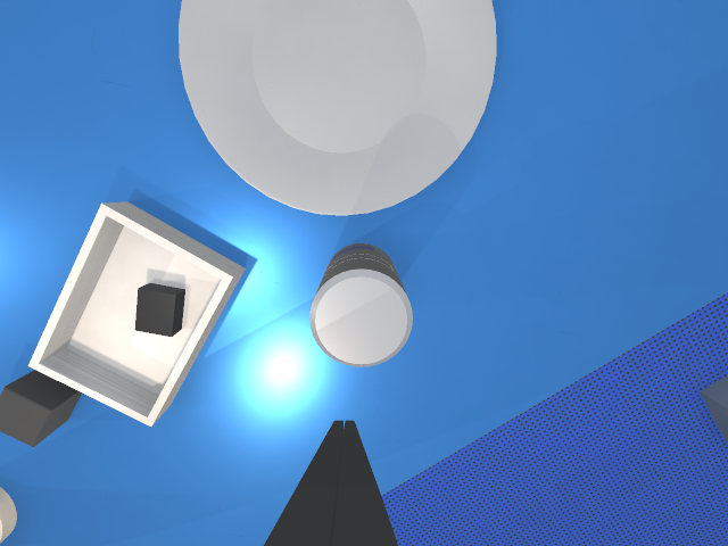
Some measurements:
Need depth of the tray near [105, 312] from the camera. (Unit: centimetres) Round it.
approx. 36 cm
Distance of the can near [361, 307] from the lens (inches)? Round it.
approx. 9 in
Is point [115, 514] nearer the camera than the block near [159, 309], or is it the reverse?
the block near [159, 309]
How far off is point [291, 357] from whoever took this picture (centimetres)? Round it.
approx. 38 cm
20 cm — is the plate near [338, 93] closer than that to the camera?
no
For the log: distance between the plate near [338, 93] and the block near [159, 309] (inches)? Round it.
approx. 10 in
